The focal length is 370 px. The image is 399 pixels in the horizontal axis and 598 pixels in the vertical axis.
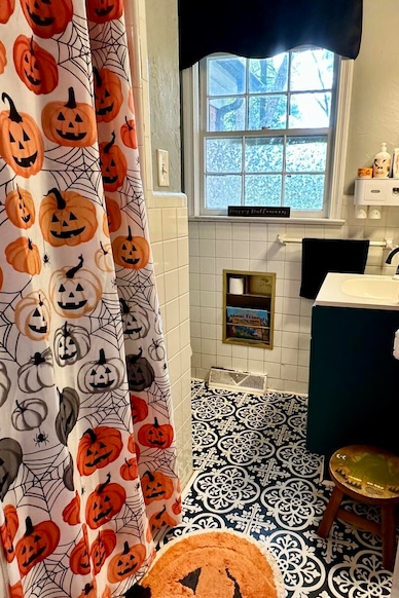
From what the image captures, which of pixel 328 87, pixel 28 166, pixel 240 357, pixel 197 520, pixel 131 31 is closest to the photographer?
pixel 28 166

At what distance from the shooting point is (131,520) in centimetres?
119

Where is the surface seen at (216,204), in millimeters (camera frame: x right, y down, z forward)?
(131, -622, 2501)

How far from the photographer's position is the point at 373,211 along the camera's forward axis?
2030mm

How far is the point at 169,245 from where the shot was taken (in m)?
1.45

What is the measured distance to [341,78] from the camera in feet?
6.49

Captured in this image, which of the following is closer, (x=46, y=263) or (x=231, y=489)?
(x=46, y=263)

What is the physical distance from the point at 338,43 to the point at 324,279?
1.23 meters

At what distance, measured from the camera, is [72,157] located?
94 centimetres

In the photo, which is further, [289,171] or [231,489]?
[289,171]

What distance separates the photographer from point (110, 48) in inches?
40.5

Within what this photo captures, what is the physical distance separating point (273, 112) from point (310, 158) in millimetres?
363

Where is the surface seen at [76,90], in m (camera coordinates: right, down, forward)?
(-0.28, -0.48, 0.92)

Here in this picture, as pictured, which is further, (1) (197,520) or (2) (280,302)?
(2) (280,302)

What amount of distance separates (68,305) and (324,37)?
194 centimetres

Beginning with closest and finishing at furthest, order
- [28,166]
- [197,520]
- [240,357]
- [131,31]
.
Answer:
[28,166]
[131,31]
[197,520]
[240,357]

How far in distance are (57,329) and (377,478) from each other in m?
1.18

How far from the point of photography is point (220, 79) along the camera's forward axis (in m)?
2.34

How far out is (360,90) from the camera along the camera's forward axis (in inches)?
77.7

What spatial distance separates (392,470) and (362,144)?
1.69 m

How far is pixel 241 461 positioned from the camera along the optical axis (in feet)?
6.03

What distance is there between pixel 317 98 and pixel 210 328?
1585mm

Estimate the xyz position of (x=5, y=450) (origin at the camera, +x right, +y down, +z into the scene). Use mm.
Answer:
(-409, 328, 848)
